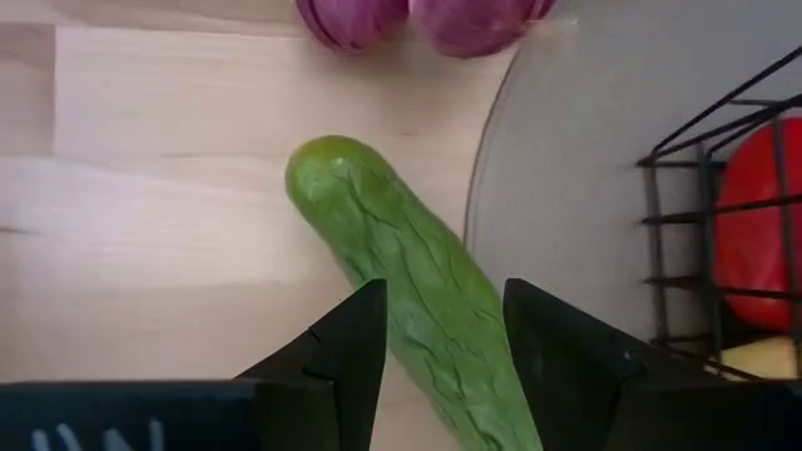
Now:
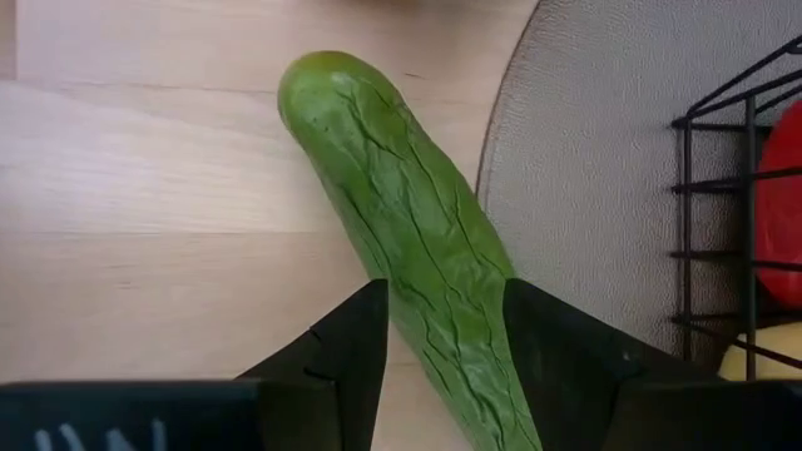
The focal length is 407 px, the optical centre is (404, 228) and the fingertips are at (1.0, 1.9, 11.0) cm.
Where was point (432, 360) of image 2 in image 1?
[440, 402]
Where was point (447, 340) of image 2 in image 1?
[452, 384]
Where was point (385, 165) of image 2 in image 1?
[383, 235]
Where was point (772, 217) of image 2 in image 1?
[732, 244]
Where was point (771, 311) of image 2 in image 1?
[739, 331]
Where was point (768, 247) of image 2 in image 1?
[730, 272]
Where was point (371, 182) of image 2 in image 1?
[371, 249]
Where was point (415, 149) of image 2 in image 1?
[409, 218]
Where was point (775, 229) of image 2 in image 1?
[735, 256]
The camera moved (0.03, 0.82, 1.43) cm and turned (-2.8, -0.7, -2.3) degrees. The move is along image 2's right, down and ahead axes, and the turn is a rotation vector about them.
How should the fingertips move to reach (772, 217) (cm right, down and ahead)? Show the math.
Same point in image 1: (732, 244)
Lens distortion: small
Without the rotation = (732, 244) rotated by (2.8, 0.7, 2.3) degrees = (739, 238)
Shift in x = 739 − 772 = -33 px
Pixels from centre = 739 − 404 = 335 px
Depth = (focal length × move right − pixels from centre × move ahead) ÷ shift = (407 × 0.03 − 335 × 1.43) ÷ (-33) = (12.21 − 479.05) ÷ (-33) = -466.84 ÷ (-33) = 14.1 cm
Right of the camera ≈ 12.9 cm
Down from the camera ≈ -0.4 cm
Offset = (right, down, depth) − fingertips = (12.9, -0.4, 14.1) − (1.0, 1.9, 11.0) = (11.9, -2.3, 3.1) cm
Would closing now pinch that exact spot? no
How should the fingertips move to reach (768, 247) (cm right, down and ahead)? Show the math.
Same point in image 1: (730, 272)
Lens distortion: small
Without the rotation = (730, 272) rotated by (2.8, 0.7, 2.3) degrees = (735, 265)
Shift in x = 735 − 768 = -33 px
Pixels from centre = 735 − 404 = 331 px
Depth = (focal length × move right − pixels from centre × move ahead) ÷ shift = (407 × 0.03 − 331 × 1.43) ÷ (-33) = (12.21 − 473.33) ÷ (-33) = -461.12 ÷ (-33) = 14.0 cm
Right of the camera ≈ 12.7 cm
Down from the camera ≈ 0.6 cm
Offset = (right, down, depth) − fingertips = (12.7, 0.6, 14.0) − (1.0, 1.9, 11.0) = (11.7, -1.3, 3.0) cm
Would closing now pinch that exact spot? no
